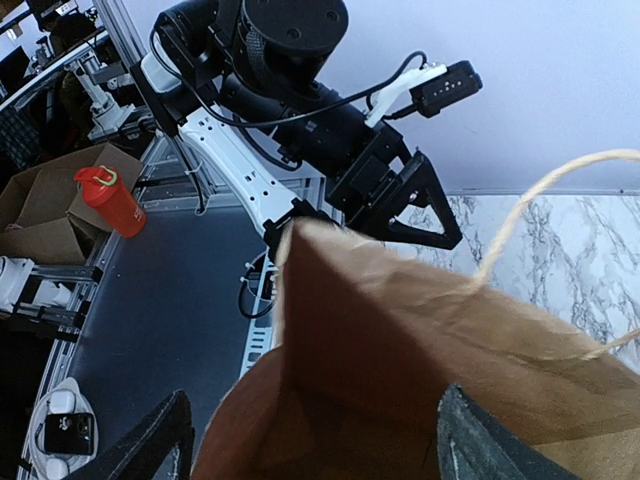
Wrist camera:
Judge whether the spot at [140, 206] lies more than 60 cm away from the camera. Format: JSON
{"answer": true}
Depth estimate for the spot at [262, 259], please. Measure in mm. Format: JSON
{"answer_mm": 587}
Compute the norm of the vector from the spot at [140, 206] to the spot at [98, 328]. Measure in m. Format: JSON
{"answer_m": 0.314}
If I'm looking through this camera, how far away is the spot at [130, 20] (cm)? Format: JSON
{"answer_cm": 42.8}
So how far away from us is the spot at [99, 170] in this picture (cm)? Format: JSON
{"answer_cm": 58.7}
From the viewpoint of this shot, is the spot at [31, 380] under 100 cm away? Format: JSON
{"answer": true}
